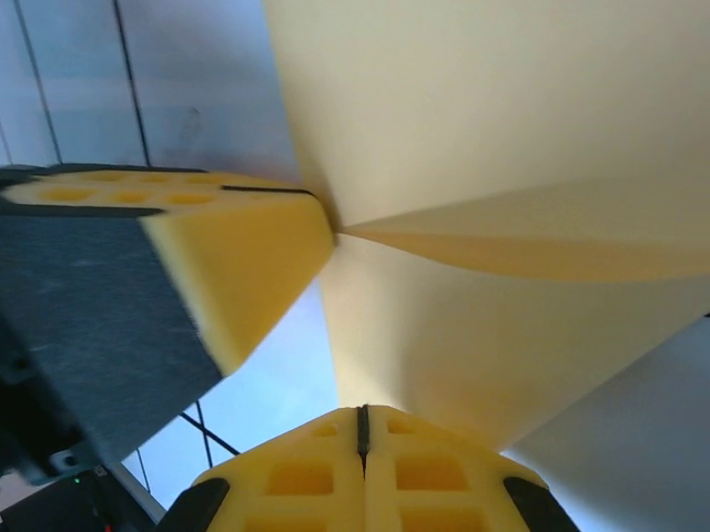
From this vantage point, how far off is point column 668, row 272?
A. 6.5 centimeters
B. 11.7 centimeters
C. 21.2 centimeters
A
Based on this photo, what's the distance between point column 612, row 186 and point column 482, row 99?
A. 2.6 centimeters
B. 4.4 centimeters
A
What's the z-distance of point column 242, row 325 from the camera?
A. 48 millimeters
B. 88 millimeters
B
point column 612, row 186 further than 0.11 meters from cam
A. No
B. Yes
A
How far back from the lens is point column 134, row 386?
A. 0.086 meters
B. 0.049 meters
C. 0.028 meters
A
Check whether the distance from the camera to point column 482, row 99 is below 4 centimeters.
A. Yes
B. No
B
